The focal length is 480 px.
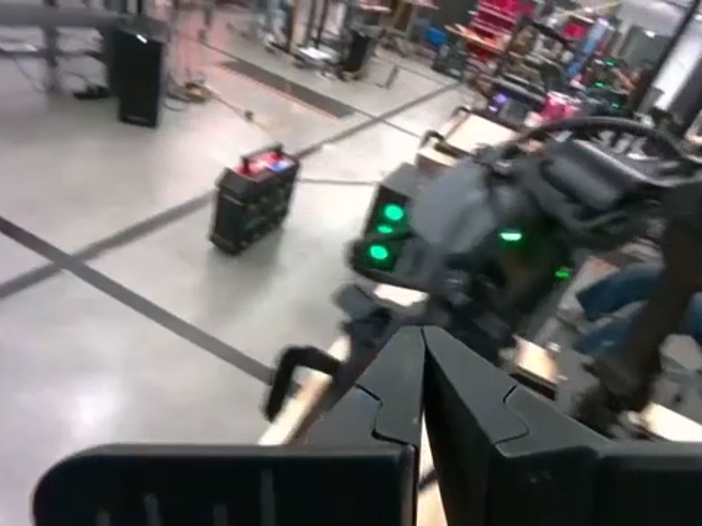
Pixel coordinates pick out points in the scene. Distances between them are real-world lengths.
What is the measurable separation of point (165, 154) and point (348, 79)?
10.672ft

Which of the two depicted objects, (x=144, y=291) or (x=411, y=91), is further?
(x=411, y=91)

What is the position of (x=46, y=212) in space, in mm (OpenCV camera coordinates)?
(-1367, -227, 2203)

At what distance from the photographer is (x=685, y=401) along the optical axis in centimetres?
212.7

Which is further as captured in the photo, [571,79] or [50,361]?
[571,79]

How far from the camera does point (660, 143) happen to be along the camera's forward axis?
406mm

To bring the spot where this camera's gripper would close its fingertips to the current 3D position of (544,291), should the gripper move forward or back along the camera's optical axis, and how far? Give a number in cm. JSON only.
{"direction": "forward", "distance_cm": 20.9}

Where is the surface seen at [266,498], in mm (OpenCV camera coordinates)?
(-6, 18, 36)

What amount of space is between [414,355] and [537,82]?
299.5cm

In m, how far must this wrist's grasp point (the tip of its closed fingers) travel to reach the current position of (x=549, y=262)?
0.232

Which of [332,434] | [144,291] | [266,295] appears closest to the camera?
[332,434]

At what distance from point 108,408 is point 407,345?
1.645 meters

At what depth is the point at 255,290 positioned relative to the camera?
214.3cm

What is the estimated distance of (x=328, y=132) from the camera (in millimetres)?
4142

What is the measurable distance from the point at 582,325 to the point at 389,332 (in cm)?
239.5

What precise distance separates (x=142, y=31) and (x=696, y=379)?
3698 millimetres

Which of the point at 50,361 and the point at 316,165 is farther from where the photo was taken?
the point at 316,165

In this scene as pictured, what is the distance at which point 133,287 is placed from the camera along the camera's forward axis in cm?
196.1

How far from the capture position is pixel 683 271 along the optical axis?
49.5 cm

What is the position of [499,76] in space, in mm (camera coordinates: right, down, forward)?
(891, -1118, 2788)

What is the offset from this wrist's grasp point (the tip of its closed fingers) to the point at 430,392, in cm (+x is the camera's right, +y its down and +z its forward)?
(-0.2, 0.4, -2.0)

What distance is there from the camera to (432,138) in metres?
1.836

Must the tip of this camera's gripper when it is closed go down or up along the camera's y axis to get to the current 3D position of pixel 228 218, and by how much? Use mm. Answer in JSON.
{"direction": "up", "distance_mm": 223}

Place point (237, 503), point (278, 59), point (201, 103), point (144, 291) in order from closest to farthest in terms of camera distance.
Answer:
1. point (237, 503)
2. point (144, 291)
3. point (201, 103)
4. point (278, 59)

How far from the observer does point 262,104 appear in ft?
13.902

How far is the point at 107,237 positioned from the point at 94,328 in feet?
1.920

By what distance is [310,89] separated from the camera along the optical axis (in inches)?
200.25
